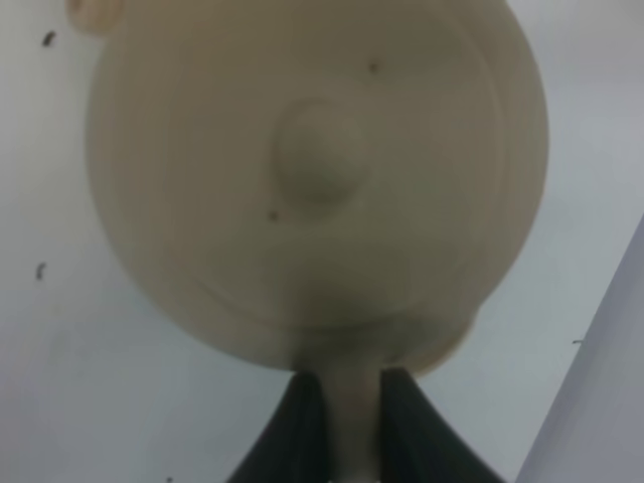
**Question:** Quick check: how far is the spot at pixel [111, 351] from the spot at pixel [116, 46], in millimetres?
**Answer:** 107 mm

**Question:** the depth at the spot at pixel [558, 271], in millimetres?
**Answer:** 358 mm

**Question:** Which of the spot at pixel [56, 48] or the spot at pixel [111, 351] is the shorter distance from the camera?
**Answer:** the spot at pixel [56, 48]

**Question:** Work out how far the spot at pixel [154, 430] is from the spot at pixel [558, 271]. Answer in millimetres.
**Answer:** 243 mm

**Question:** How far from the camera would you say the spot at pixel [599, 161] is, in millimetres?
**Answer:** 335 mm

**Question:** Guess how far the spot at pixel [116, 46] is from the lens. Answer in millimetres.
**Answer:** 169 mm

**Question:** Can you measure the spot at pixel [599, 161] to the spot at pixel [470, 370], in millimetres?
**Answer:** 136 mm

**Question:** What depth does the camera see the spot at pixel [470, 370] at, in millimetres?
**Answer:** 350 mm

